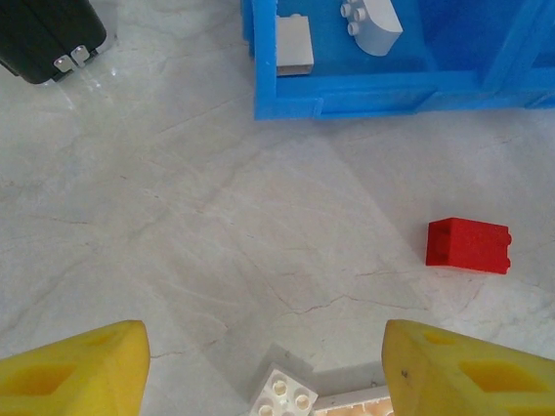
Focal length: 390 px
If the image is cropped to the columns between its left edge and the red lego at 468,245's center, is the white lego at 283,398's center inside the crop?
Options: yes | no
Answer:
yes
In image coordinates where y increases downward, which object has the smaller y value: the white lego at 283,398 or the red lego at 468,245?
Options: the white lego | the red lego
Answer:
the red lego
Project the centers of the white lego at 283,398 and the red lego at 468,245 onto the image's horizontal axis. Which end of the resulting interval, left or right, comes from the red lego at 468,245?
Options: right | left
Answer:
right
